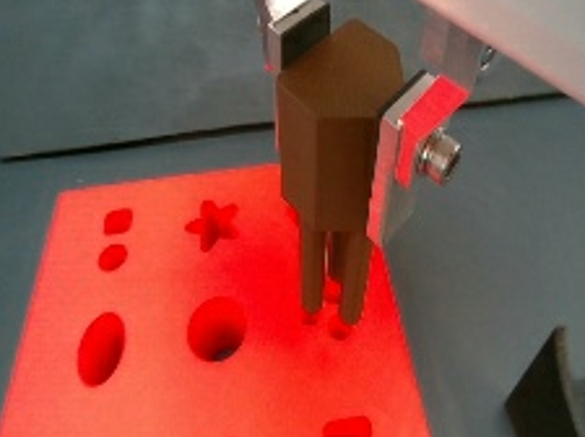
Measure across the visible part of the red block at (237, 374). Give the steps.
Real size ~ 22.8 cm
Opposite edges: (14, 374), (412, 374)
Size in the image = 412 - 14 = 398 px
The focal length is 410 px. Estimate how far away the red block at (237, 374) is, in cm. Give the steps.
Distance = focal length * real size / size in the image = 410 * 22.8 / 398 = 23.5 cm
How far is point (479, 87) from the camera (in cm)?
43.5
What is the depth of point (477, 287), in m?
0.33
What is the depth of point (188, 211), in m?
0.29
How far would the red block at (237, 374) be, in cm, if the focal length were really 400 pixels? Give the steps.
Distance = focal length * real size / size in the image = 400 * 22.8 / 398 = 22.9 cm
